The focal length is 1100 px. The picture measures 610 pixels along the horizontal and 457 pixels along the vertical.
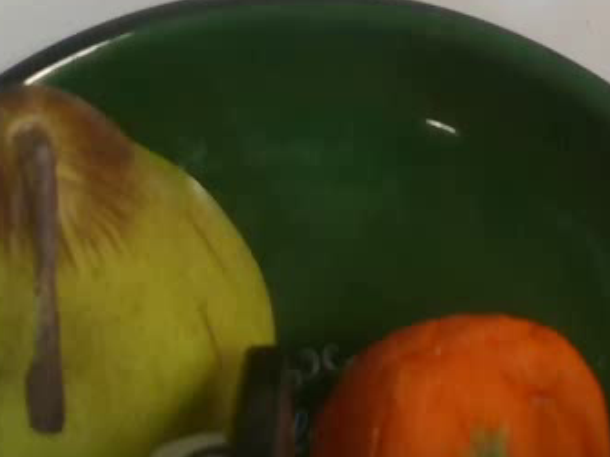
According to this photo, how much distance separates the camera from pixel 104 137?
0.582ft

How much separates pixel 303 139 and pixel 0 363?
11.4cm

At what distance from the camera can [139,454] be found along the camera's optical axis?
0.608 feet

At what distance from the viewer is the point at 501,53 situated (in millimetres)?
260

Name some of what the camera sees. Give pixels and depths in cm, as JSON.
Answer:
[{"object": "dark green bowl", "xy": [543, 162], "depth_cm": 26.9}, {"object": "small orange fruit", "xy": [468, 430], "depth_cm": 20.3}, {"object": "yellow-green pear", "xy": [70, 308], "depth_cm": 17.0}]

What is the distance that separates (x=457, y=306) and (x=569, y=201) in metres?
0.038

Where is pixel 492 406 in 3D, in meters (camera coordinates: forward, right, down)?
(0.205, 0.035, 0.033)

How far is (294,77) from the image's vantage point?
26.4 centimetres

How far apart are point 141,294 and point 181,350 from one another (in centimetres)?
1.4

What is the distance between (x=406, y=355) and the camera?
210 millimetres

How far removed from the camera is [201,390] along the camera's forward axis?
190 mm

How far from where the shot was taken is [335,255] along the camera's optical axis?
0.263 m

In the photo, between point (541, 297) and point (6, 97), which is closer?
point (6, 97)

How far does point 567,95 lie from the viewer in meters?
0.259

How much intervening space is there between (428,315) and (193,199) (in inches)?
3.19

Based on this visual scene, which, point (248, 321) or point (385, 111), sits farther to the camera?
point (385, 111)

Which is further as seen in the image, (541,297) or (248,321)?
(541,297)

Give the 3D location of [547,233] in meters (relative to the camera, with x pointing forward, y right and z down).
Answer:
(0.270, 0.059, 0.001)
